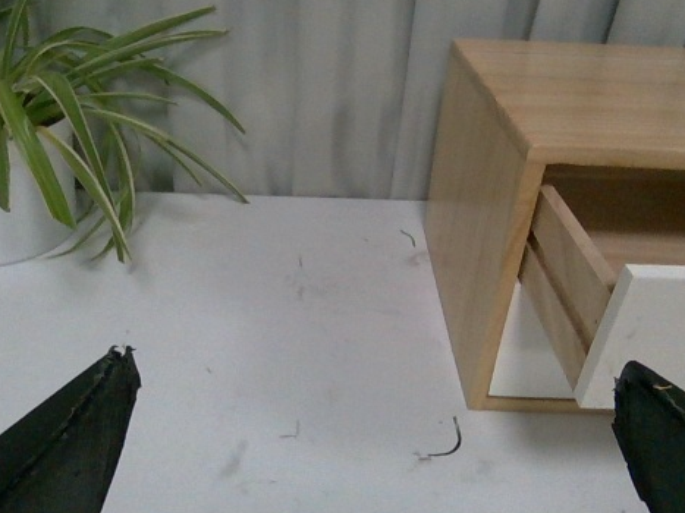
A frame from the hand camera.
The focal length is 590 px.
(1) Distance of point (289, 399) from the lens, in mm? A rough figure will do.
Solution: 438
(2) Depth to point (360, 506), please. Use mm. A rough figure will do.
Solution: 367
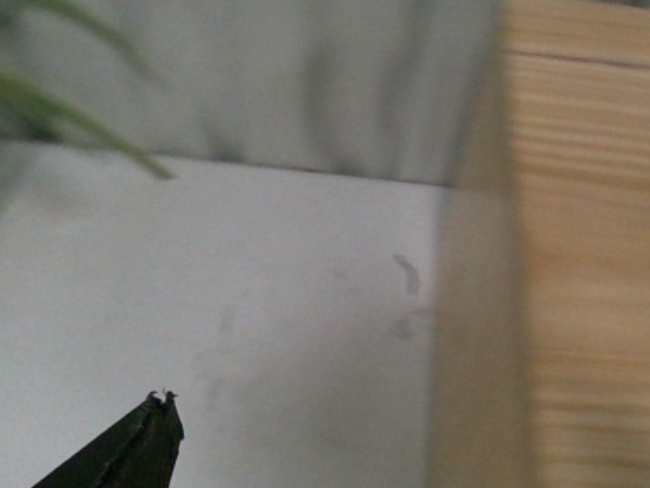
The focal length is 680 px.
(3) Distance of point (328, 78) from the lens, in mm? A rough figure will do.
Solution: 450
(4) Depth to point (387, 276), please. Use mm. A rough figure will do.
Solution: 472
